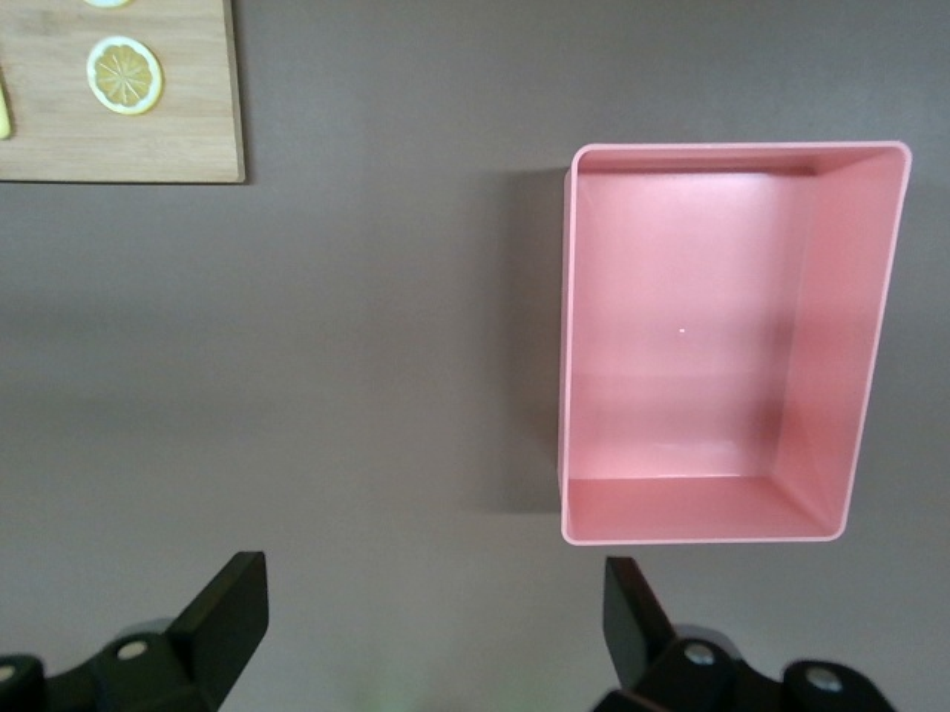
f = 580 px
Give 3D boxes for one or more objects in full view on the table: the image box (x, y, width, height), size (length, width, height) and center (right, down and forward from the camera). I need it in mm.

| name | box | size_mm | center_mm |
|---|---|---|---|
| pink plastic bin | [560, 142, 351, 402] | [319, 244, 94] | [190, -10, 491] |

